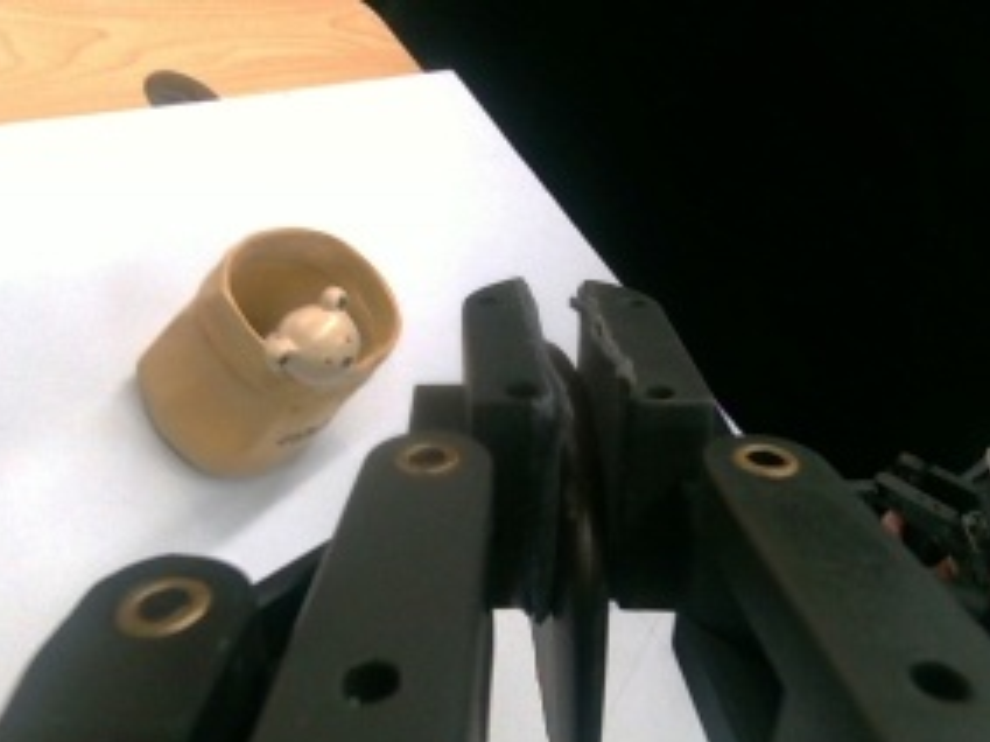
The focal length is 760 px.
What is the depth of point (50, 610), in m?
0.252
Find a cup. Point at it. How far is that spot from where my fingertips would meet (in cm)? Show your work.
Where the fingertips would meet: at (537, 387), depth ≈ 10.8 cm
Cup: at (260, 358), depth ≈ 26.4 cm
Forward = object depth - fingertip depth = 26.4 - 10.8 = 15.6 cm
Right of the fingertips ≈ -8.9 cm
Down from the fingertips ≈ -1.7 cm
Straight-line distance = √(forward² + right² + down²) = √(15.6² + (-8.9)² + (-1.7)²) = 18.0 cm
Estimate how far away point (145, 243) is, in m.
0.347
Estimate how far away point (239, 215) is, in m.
0.393
